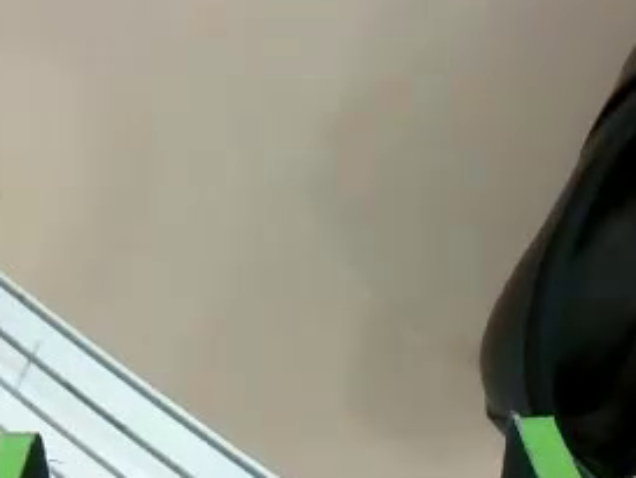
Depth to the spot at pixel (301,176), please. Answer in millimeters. ~324 millimeters.
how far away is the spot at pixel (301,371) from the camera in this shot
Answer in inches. ~13.1 inches.
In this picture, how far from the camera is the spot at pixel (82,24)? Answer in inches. ~13.3 inches.
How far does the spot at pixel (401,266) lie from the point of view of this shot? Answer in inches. ~12.5 inches.
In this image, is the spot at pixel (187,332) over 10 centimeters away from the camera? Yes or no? Yes.
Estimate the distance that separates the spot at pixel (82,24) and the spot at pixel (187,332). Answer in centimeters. ~13.6 centimeters.
